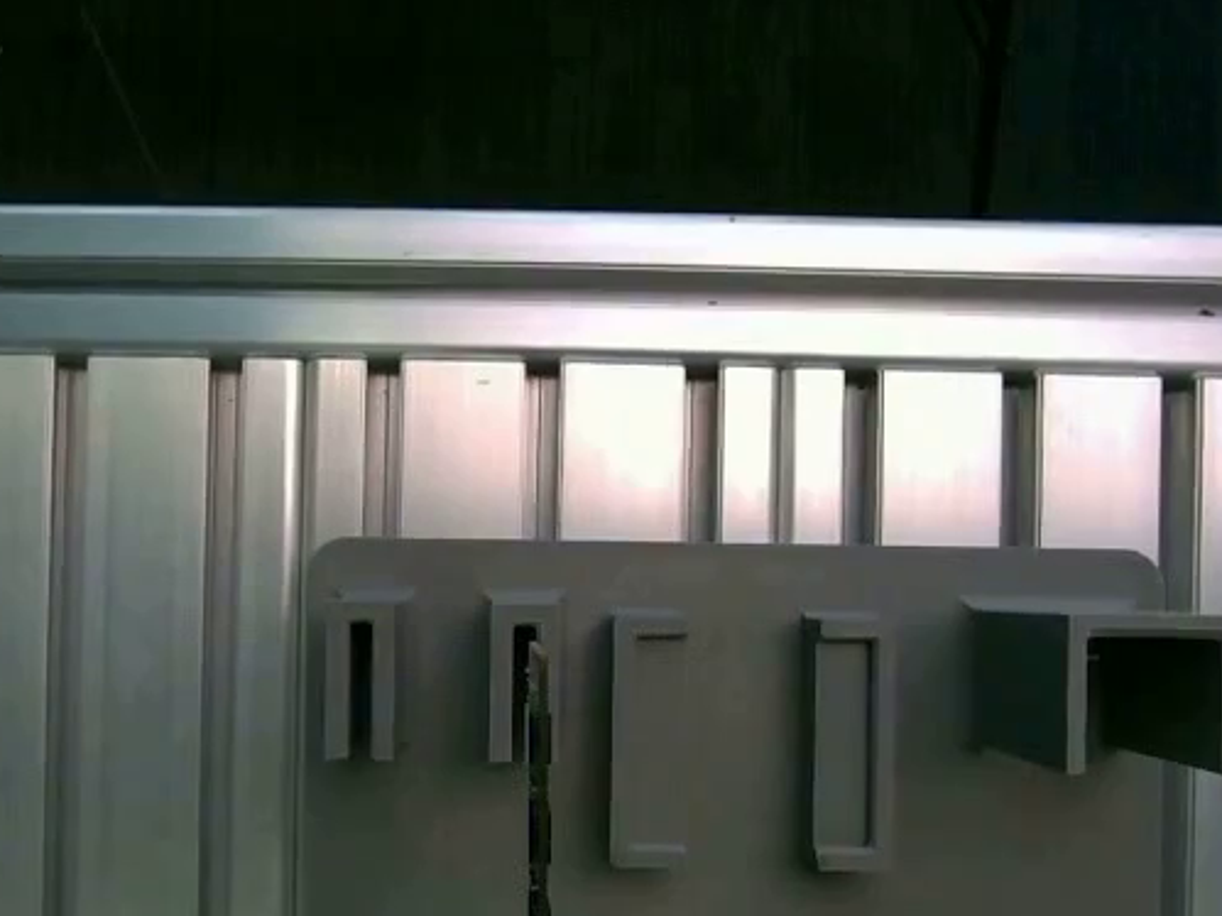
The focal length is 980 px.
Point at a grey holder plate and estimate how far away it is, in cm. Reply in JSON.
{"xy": [806, 858], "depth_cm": 23.2}
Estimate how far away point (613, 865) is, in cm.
23.3
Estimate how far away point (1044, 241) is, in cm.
23.7
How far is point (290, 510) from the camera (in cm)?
24.0
